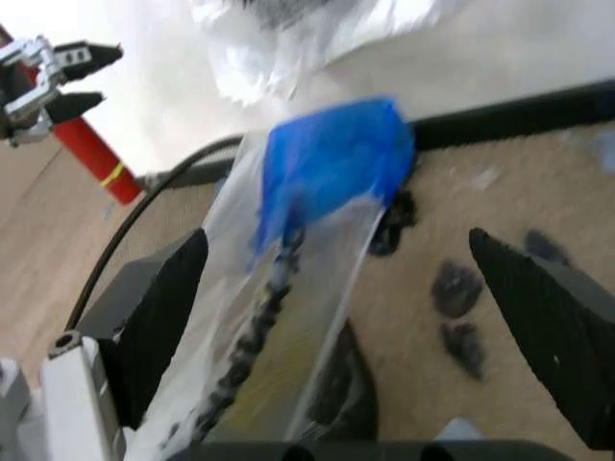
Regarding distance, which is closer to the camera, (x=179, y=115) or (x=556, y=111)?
(x=556, y=111)

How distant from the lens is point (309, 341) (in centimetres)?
21.5

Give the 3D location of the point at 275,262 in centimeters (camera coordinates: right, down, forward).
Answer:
(-1.8, 1.3, 19.0)

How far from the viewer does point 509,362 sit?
1.117 feet

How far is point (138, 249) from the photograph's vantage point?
85.1 cm

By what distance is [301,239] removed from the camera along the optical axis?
0.659 ft

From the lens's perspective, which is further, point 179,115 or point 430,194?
point 179,115

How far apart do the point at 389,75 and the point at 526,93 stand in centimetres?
18.8

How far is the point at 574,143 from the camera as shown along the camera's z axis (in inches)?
16.52

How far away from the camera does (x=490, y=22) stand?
0.389 metres

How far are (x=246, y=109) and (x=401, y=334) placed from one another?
1.421 feet

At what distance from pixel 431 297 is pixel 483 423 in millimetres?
128

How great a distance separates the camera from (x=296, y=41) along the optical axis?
0.412 meters

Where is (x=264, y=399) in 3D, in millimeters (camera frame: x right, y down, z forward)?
(-24, 76, 190)

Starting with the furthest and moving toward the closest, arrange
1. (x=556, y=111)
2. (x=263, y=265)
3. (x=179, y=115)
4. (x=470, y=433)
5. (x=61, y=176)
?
(x=61, y=176), (x=179, y=115), (x=556, y=111), (x=470, y=433), (x=263, y=265)

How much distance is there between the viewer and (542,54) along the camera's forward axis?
0.392 meters

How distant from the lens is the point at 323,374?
0.235m

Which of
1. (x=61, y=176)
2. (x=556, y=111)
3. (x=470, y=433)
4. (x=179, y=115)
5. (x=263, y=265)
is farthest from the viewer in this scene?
(x=61, y=176)

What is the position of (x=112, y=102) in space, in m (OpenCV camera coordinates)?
(-0.473, -0.242, 0.762)

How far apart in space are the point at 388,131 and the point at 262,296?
118 mm

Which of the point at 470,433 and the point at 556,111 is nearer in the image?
the point at 470,433

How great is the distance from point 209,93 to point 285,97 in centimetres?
25.4

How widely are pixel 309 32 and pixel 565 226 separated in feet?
1.202
